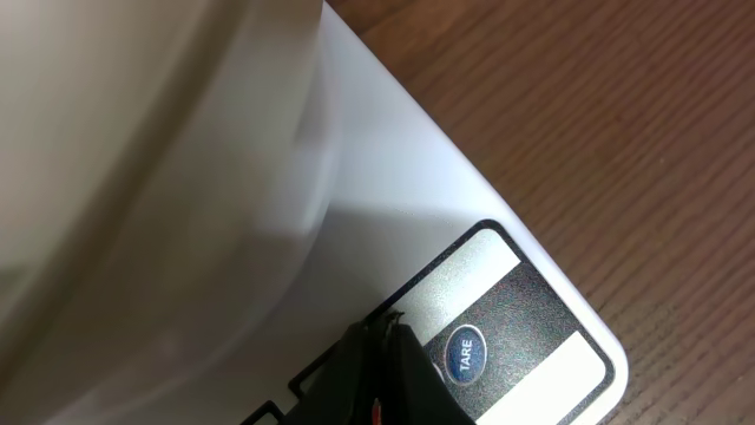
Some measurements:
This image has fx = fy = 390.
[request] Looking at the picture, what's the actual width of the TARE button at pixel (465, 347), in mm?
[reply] 11 millimeters
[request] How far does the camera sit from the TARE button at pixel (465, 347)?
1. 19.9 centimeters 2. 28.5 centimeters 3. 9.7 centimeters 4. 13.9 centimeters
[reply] 3. 9.7 centimeters
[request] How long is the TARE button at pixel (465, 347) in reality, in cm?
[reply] 1.5 centimeters
